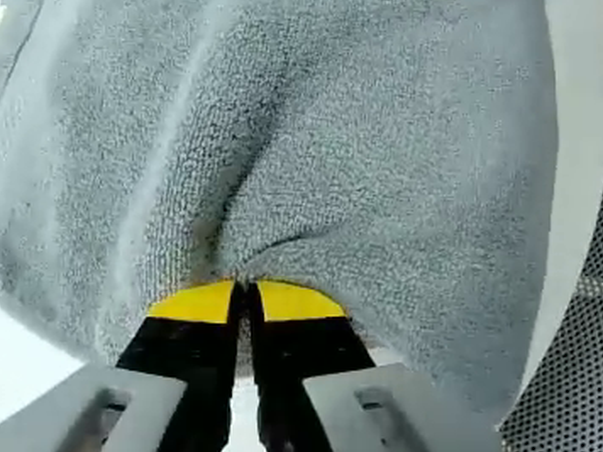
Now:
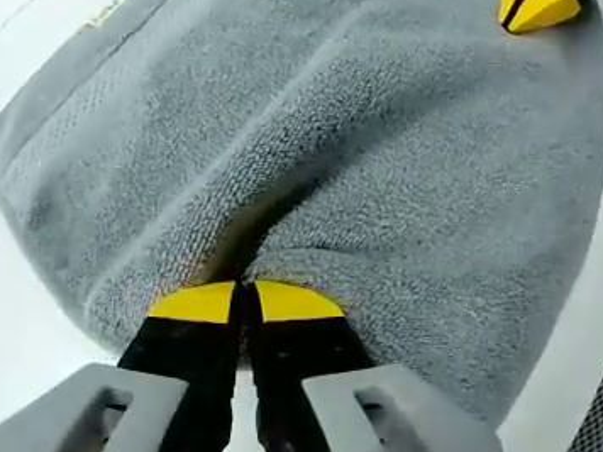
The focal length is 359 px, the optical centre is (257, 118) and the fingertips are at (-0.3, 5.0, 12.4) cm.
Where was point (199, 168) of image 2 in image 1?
[133, 174]
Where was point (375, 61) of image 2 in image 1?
[280, 16]
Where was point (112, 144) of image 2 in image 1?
[42, 175]
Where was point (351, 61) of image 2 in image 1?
[256, 24]
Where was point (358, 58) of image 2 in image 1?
[261, 17]
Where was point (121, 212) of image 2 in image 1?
[77, 244]
